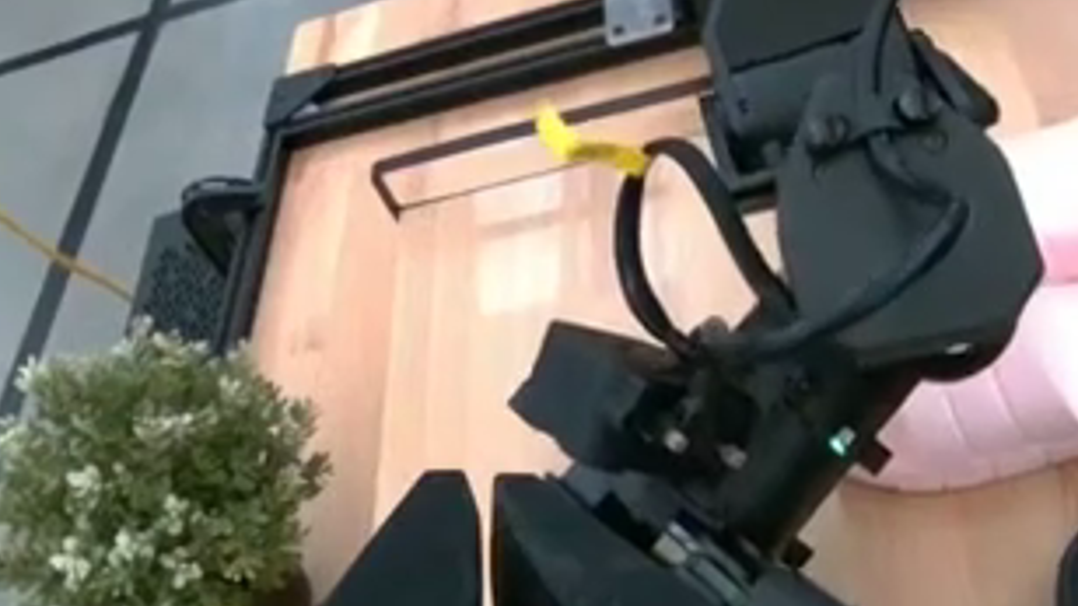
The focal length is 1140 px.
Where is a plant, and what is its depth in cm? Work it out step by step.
Pixel: (148, 488)
Edge pixels: (26, 398), (262, 591)
Size in pixels = √((262 - 26)² + (591 - 398)²) = 305 px
True size ≈ 15.1 cm
Distance from the camera = focal length · true size / size in pixels = 1140 · 15.1 / 305 = 56.4 cm
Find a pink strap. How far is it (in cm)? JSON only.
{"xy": [1076, 173], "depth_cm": 57.4}
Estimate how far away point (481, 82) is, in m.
0.90
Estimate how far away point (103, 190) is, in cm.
265.2
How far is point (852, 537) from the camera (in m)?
0.57
